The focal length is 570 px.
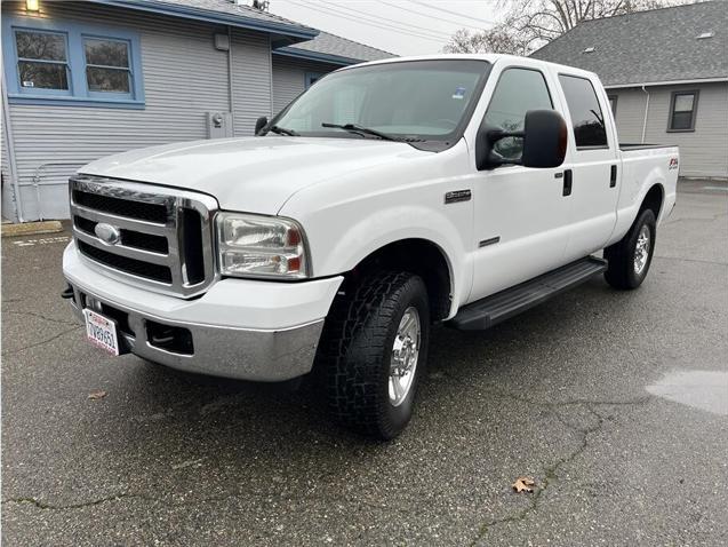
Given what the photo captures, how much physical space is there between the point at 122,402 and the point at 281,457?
117 cm

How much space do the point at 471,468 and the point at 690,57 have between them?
2361 cm

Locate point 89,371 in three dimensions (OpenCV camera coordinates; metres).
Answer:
(-1.85, 0.66, 3.83)

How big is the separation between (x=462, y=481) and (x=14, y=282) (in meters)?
5.56

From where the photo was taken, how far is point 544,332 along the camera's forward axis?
15.5 feet

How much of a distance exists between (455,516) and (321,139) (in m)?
2.22

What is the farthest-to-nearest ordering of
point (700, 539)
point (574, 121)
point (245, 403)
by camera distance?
point (574, 121), point (245, 403), point (700, 539)

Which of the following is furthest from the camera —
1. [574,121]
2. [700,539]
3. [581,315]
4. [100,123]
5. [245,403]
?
[100,123]

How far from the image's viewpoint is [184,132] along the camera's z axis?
11903 mm

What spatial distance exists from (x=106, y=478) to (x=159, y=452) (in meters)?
0.28

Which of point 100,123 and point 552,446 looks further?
point 100,123

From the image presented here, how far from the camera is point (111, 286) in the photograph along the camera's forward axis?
2724 millimetres

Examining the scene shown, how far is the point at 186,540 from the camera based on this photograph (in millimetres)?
2253

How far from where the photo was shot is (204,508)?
96.5 inches

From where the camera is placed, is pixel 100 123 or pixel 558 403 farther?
pixel 100 123

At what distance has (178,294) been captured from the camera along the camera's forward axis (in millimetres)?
2434

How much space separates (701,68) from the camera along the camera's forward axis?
67.5 ft

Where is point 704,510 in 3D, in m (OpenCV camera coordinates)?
(1.50, 1.04, 2.49)

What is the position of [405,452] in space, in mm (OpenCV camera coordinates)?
(211, 914, 2902)

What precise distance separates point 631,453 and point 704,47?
2360cm

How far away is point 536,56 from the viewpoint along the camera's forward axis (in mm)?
28038

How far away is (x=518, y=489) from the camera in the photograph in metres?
2.61
